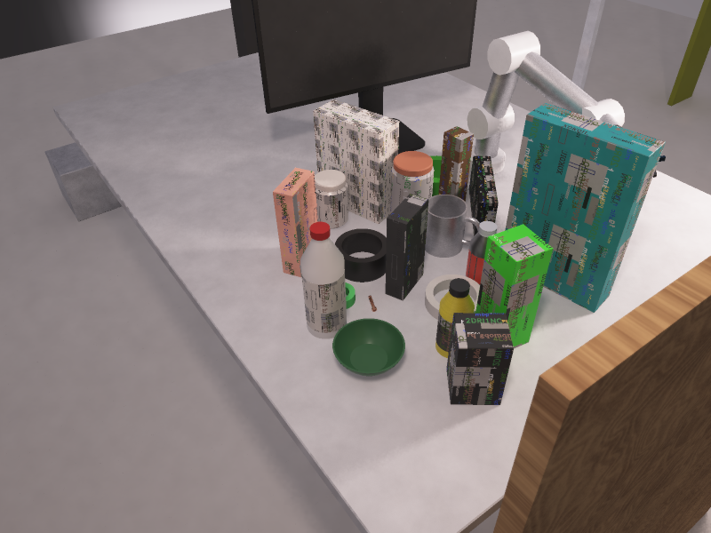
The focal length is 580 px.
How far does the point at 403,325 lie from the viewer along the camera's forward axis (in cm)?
99.8

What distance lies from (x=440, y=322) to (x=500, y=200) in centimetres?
47.3

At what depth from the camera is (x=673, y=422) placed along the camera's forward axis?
509 mm

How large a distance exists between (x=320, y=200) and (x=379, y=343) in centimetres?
34.6

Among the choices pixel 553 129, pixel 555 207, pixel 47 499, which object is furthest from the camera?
pixel 47 499

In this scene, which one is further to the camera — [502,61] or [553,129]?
[502,61]

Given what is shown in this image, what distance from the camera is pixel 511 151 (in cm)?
143.4

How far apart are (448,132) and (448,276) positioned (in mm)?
285

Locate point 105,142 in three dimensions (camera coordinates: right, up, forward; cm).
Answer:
(-64.7, 32.1, 150.8)

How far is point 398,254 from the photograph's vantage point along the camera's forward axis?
0.980m

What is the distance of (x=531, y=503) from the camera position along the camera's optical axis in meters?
0.362

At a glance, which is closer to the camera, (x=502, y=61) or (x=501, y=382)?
(x=501, y=382)

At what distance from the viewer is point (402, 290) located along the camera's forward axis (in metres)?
1.028

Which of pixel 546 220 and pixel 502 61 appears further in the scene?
pixel 502 61

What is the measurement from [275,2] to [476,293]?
0.697 m

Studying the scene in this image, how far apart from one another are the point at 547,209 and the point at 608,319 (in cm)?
21.9

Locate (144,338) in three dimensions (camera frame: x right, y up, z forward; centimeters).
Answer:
(-80.1, -27.1, 221.2)

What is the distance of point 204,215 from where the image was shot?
4.116ft

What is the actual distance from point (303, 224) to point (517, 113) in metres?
0.835

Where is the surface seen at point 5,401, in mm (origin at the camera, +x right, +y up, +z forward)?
(-1201, -462, 2003)

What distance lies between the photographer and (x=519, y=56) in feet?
3.753

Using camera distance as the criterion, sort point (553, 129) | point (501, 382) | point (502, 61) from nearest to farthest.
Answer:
point (501, 382) → point (553, 129) → point (502, 61)

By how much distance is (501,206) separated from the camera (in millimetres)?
1258
